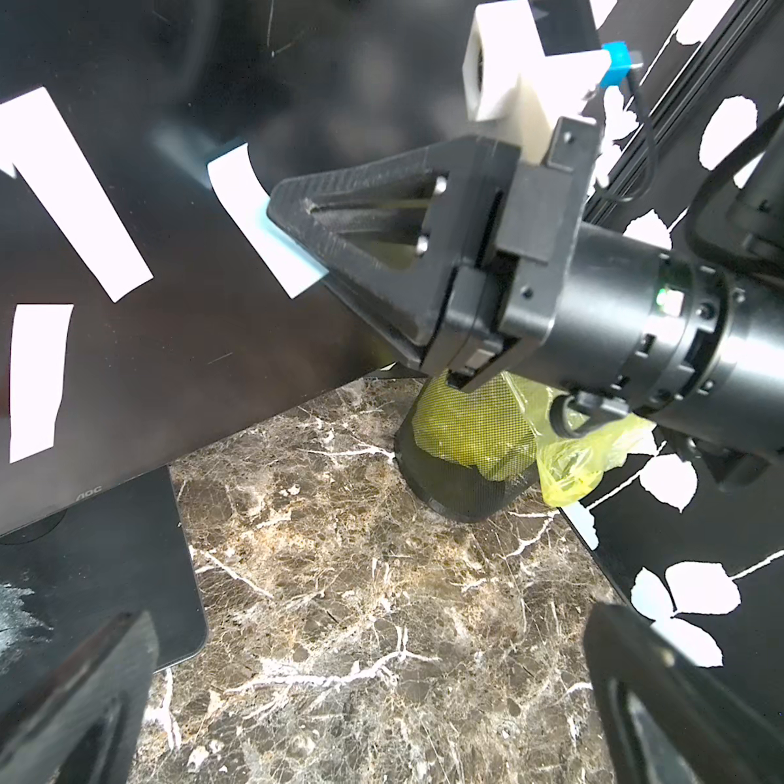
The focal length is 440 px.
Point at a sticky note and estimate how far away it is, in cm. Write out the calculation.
Position in the image: (249, 217)
Edges: (222, 155), (307, 289)
Size in pixels = √((307 - 222)² + (289 - 155)²) = 159 px
Real size ≈ 6.7 cm
Depth = focal length × real size / size in pixels = 440 × 6.7 / 159 = 18.5 cm
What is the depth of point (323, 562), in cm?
50.0
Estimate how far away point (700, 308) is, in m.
0.135
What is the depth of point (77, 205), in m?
0.160
